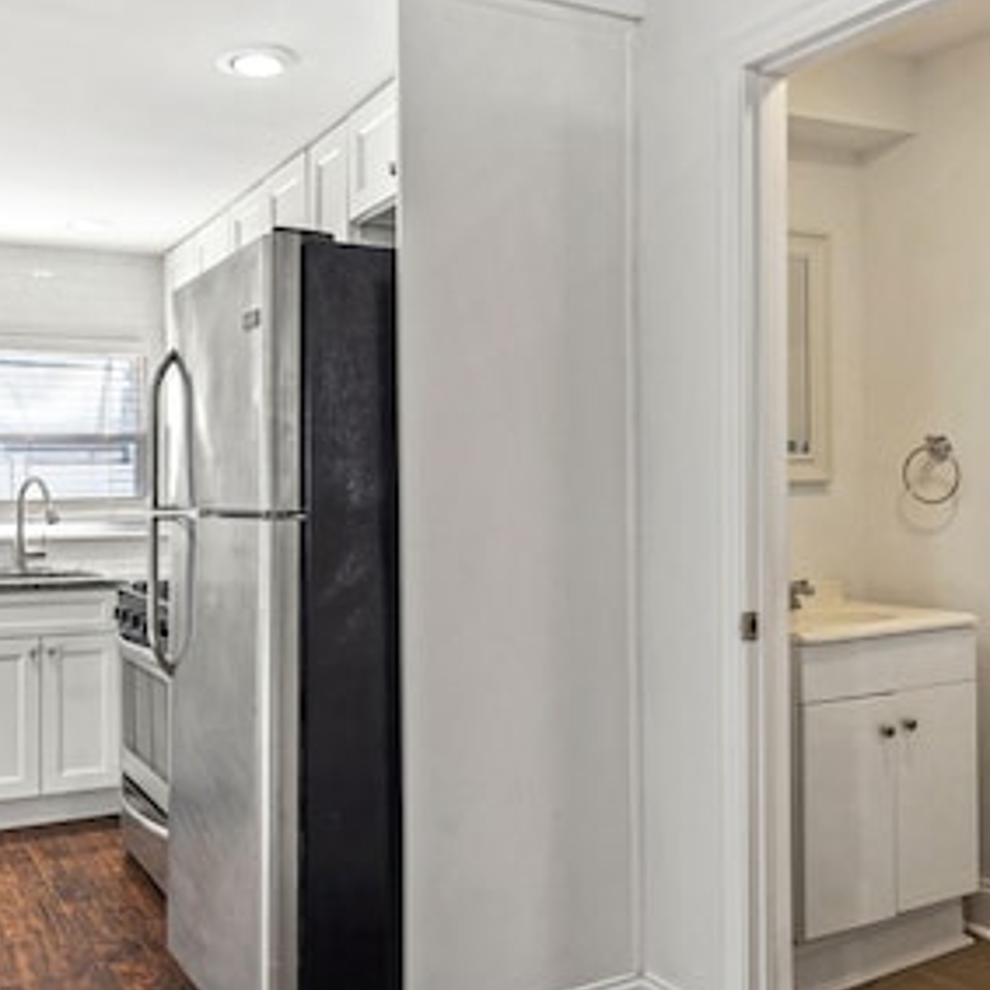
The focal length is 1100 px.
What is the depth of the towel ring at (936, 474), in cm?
330.7
